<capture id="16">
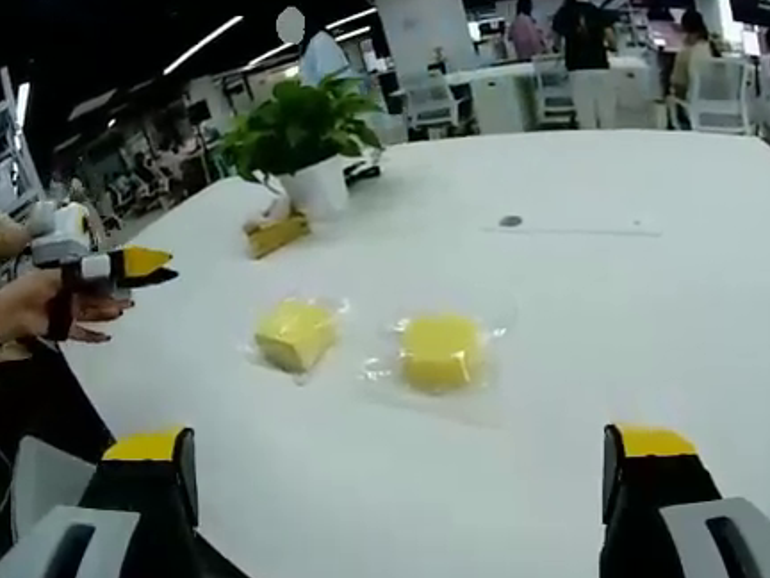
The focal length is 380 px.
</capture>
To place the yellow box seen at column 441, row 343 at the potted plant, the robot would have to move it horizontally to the left in the image.
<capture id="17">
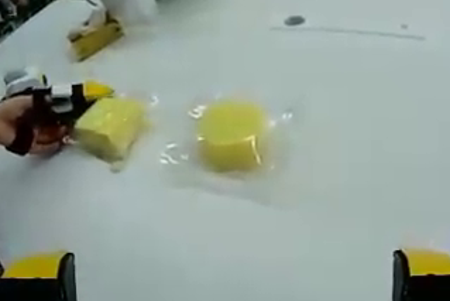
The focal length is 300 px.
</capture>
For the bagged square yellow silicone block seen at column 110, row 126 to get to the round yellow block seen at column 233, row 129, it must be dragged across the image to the right.
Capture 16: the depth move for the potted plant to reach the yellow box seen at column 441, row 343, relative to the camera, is closer
